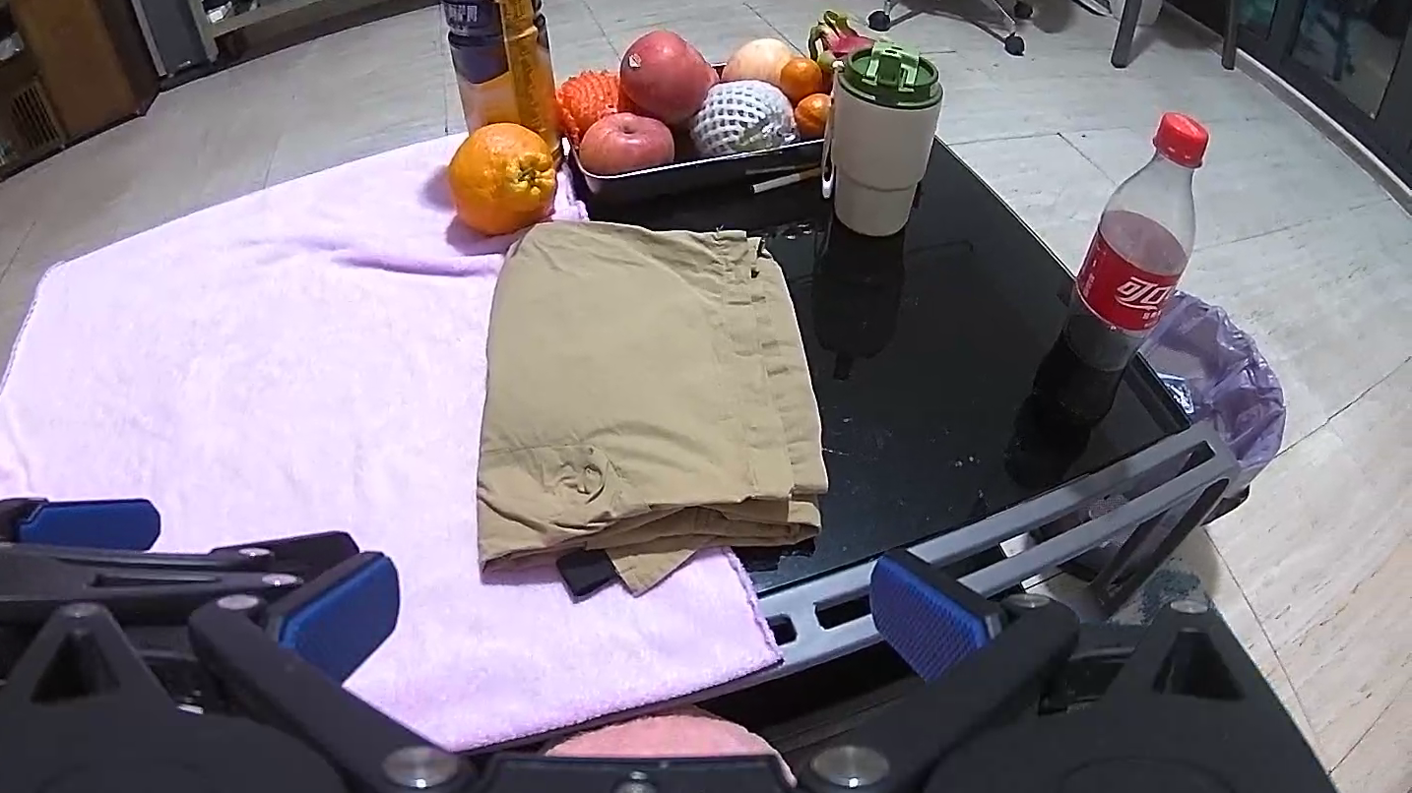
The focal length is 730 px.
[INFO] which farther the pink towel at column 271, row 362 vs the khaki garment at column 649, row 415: pink towel
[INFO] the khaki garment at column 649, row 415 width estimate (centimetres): 20.8
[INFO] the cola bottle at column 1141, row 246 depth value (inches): 13.0
